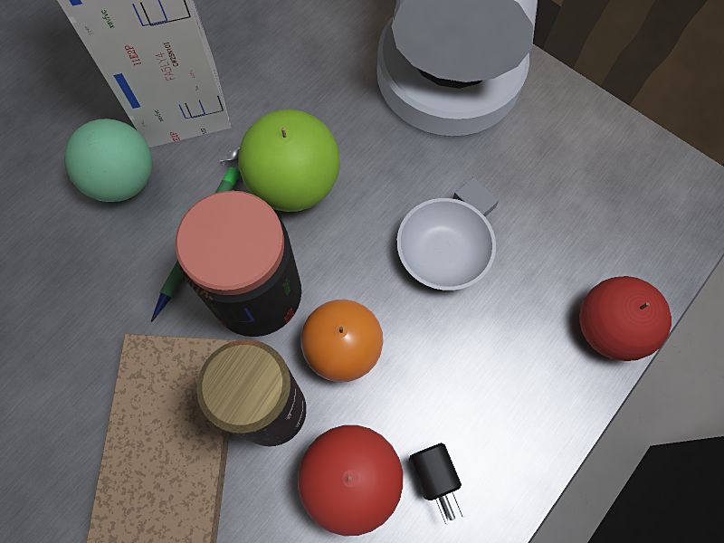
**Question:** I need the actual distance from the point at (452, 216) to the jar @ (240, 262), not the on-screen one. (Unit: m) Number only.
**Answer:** 0.206

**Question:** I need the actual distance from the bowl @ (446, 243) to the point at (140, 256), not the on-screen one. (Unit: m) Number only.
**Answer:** 0.255

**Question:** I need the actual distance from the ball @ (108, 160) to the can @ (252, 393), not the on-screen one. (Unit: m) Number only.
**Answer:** 0.240

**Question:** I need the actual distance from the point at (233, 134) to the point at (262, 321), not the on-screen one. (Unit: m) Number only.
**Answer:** 0.194

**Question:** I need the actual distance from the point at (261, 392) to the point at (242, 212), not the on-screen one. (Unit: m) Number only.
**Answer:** 0.118

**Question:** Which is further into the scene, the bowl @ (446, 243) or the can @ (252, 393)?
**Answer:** bowl

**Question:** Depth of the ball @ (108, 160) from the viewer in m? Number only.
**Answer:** 0.474

